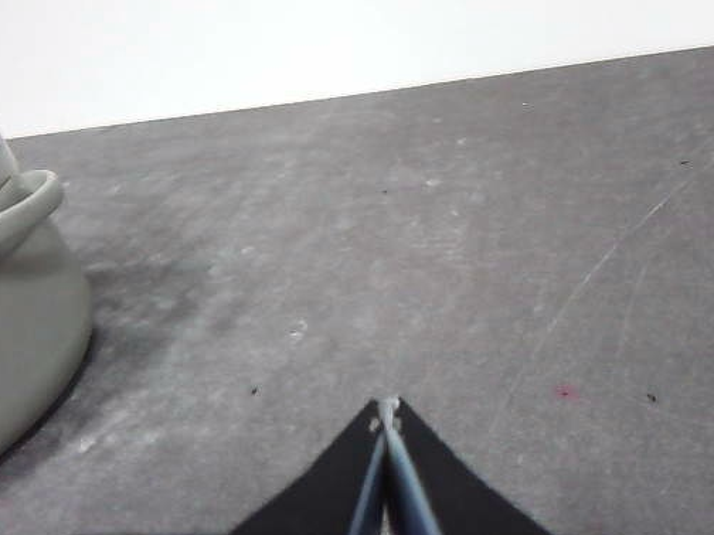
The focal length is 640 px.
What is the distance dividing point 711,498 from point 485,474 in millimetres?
85

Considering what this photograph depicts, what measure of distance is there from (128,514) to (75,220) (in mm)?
393

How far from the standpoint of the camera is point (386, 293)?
397mm

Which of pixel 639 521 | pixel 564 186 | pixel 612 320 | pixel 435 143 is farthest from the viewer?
pixel 435 143

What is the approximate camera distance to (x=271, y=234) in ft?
1.652

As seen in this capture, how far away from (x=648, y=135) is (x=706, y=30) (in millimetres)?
245

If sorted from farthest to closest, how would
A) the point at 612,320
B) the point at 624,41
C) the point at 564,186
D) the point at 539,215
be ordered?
1. the point at 624,41
2. the point at 564,186
3. the point at 539,215
4. the point at 612,320

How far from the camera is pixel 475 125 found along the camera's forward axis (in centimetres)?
61.9

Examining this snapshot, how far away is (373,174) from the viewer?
0.565 m

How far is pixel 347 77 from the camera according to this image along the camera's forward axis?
78.5cm

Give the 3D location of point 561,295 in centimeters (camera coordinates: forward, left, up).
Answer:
(35.7, -11.6, -1.6)

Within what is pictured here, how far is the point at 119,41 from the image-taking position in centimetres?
82.4

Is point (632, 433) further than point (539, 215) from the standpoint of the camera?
No

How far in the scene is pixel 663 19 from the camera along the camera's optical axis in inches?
26.55

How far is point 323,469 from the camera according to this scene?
0.095 metres

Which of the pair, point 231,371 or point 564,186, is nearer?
point 231,371

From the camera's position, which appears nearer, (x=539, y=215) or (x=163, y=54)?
(x=539, y=215)

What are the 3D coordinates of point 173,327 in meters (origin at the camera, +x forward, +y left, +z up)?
(0.413, 0.117, -0.039)

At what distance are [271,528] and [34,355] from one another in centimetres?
29.1

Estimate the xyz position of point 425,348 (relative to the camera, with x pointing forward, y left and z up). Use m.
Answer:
(0.341, -0.037, -0.044)

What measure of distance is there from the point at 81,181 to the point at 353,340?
46.8 centimetres

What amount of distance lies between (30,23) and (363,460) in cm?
90.9

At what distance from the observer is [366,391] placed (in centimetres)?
32.2
